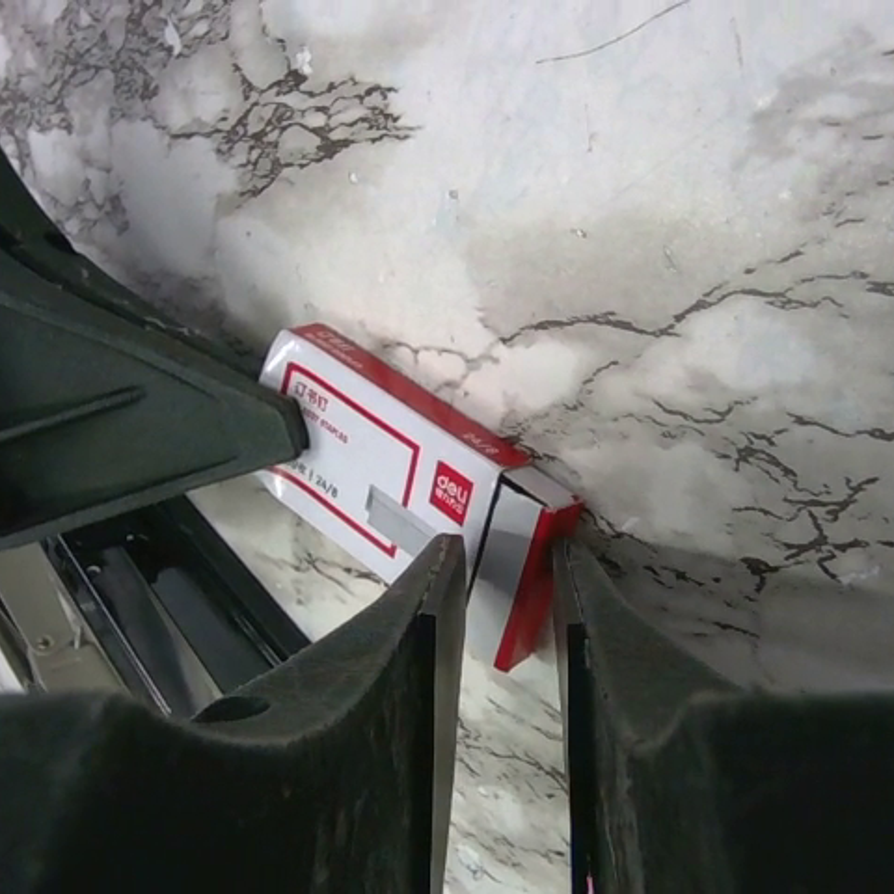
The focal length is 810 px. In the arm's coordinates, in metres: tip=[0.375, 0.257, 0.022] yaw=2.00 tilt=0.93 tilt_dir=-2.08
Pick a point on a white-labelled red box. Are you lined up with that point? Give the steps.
White-labelled red box: at (403, 475)
Going straight down, the gripper lands at: (515, 553)
Gap right in the picture ≈ -0.029 m
Gap up in the picture ≈ 0.012 m
Picture right, in the arm's axes = (cos(yaw), sin(yaw)) = (cos(2.00), sin(2.00)) = (-0.416, 0.909)
Picture up, in the arm's axes = (-sin(yaw), cos(yaw)) = (-0.909, -0.416)
Move = gap right × picture right + gap up × picture up = -0.029 × (-0.416, 0.909) + 0.012 × (-0.909, -0.416) = (0.001, -0.031) m
New position = tip + move = (0.375, 0.257) + (0.001, -0.031) = (0.376, 0.226) m
Distance to move = √(0.001² + (-0.031)²) = 0.031 m
Lined up (within 0.02 m)? 0.031 ≥ 0.02, so no
